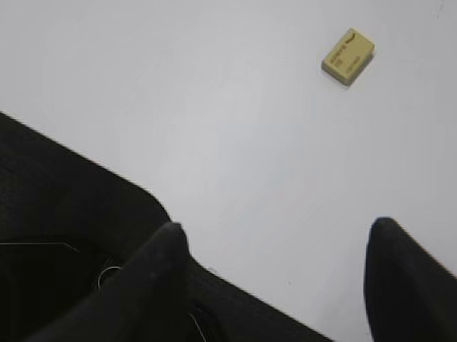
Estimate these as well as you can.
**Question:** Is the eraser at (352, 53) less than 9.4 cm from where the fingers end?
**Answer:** no

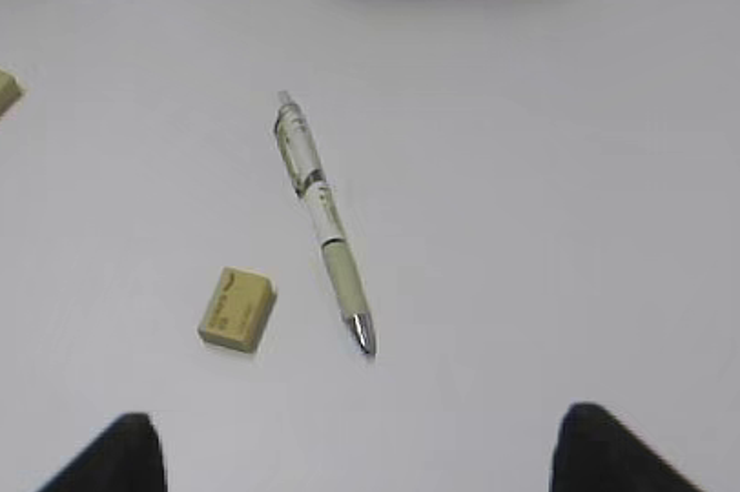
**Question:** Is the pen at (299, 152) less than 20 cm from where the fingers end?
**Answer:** no

